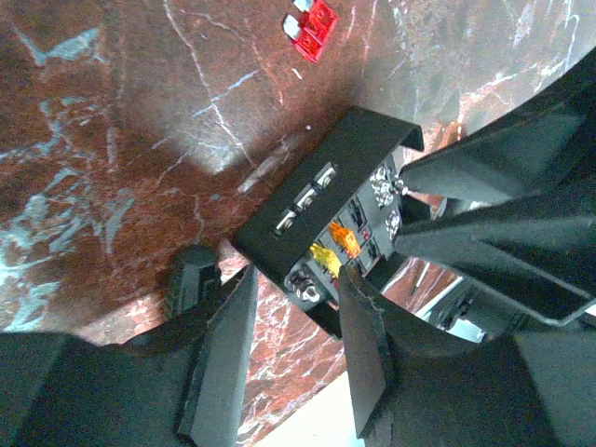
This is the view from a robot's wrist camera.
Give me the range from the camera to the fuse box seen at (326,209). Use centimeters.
Depth: 14 centimeters.

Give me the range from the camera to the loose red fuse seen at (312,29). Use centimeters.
Depth: 13 centimeters.

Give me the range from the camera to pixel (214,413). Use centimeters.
Depth: 8 centimeters.

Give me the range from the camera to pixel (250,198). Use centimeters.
Depth: 15 centimeters.

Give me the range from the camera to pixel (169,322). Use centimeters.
Depth: 9 centimeters.

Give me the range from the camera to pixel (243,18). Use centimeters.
Depth: 11 centimeters.

